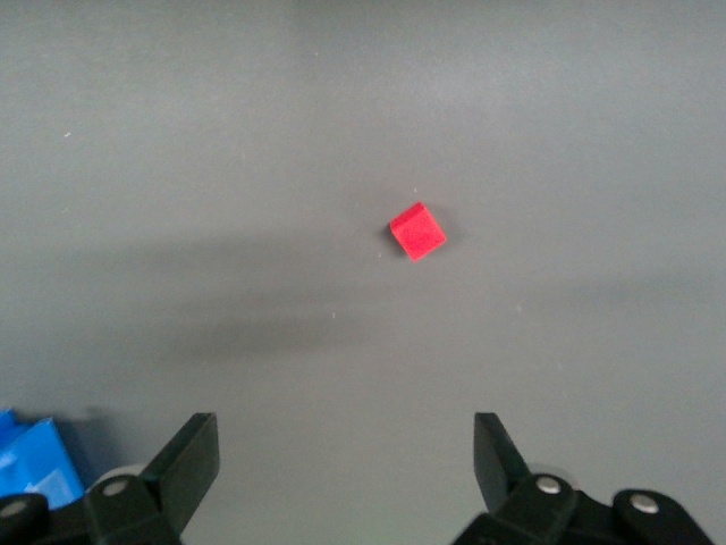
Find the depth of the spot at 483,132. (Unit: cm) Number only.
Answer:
38.8
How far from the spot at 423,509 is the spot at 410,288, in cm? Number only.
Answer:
28.1
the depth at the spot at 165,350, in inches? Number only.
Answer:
17.6
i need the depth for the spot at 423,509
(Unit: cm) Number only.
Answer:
52.1
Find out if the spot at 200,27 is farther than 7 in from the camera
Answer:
Yes.
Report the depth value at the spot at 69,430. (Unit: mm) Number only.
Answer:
475
